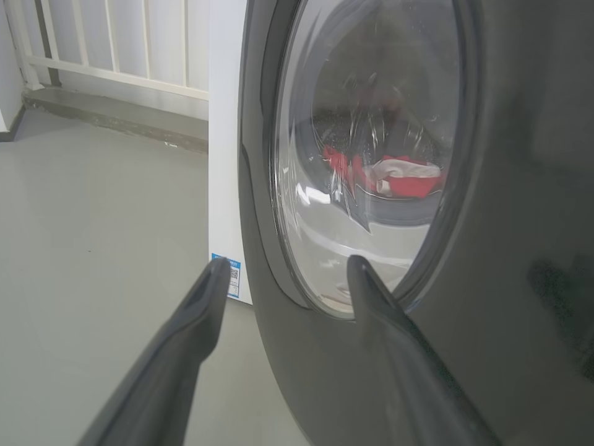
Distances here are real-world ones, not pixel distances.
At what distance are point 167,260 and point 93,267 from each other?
0.184 metres

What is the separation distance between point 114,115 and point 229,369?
136.3 centimetres

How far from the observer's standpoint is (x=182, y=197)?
1.093 m

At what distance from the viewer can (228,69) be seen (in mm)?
451

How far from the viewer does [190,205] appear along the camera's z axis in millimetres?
1052

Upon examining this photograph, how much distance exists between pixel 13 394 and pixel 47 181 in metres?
0.832

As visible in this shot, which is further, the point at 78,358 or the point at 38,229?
the point at 38,229

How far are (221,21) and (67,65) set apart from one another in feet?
4.908

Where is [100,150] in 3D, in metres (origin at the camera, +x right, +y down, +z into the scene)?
(-0.868, -0.322, 1.312)

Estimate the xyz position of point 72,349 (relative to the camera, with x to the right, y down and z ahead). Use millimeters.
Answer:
(-448, 252, 566)

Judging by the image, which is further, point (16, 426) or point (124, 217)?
point (124, 217)

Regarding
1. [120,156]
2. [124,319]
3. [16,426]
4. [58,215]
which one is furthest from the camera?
[120,156]

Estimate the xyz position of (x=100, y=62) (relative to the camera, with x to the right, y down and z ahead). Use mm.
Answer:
(-920, -753, 1395)

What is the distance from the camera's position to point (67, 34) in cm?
135.7

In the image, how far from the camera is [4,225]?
82.6 centimetres

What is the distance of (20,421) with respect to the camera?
0.444 meters

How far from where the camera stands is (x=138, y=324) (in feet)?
2.094

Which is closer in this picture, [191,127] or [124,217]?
[124,217]

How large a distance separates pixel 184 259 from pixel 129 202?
36.1cm

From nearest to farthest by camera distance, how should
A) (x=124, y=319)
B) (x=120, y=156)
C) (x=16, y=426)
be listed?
(x=16, y=426)
(x=124, y=319)
(x=120, y=156)

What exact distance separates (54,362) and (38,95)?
1.577 metres

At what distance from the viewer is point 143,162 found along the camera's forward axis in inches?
50.04

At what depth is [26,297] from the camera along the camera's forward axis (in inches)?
25.38
